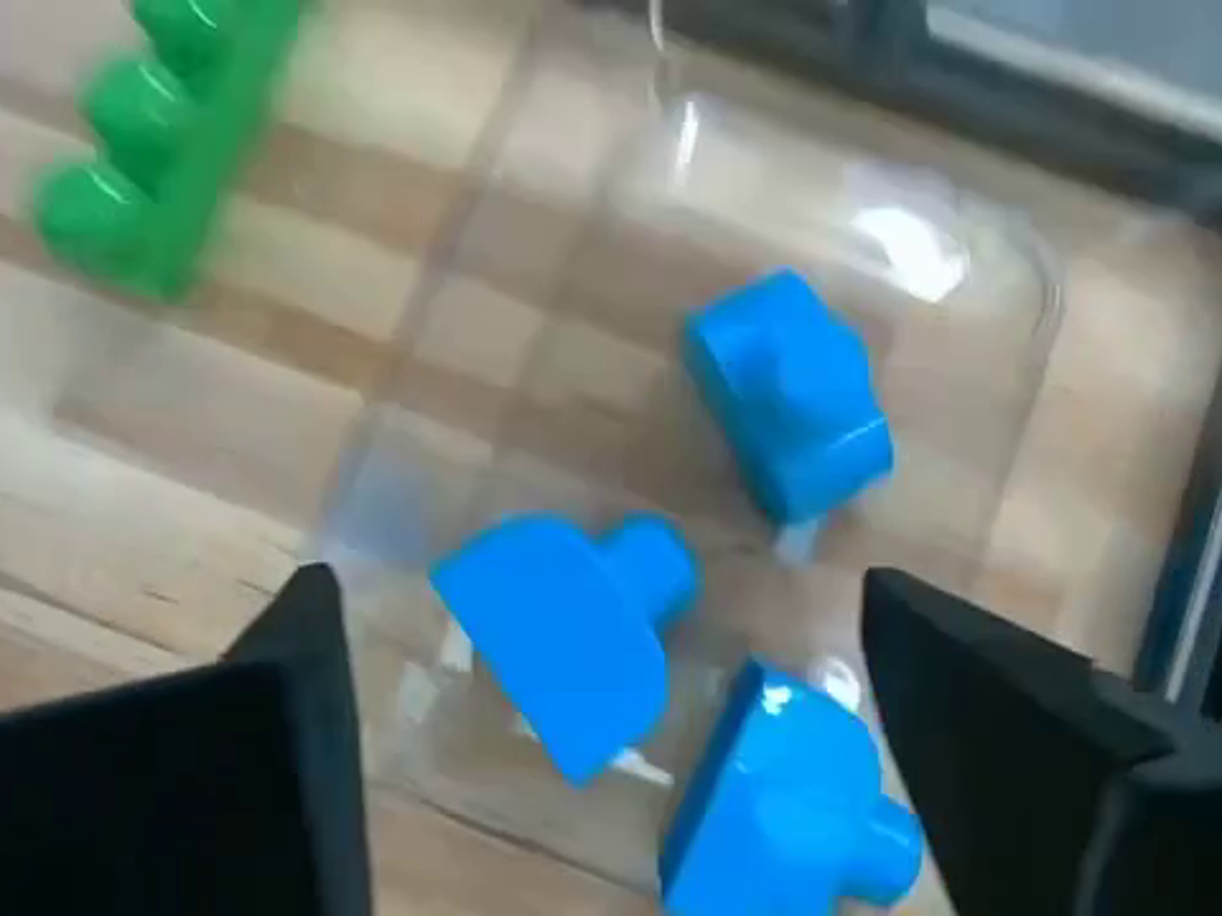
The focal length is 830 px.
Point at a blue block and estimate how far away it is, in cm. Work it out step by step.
Location: (563, 599)
Endpoints: (524, 514), (661, 714)
Span in pixels = √((661 - 524)² + (714 - 514)²) = 242 px
True span ≈ 6.1 cm
Depth = focal length · true span / span in pixels = 830 · 6.1 / 242 = 20.9 cm
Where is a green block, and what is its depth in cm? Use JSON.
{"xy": [174, 103], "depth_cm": 22.2}
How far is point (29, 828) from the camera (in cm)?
5.0
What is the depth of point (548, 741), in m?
0.206
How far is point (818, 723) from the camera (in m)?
0.206
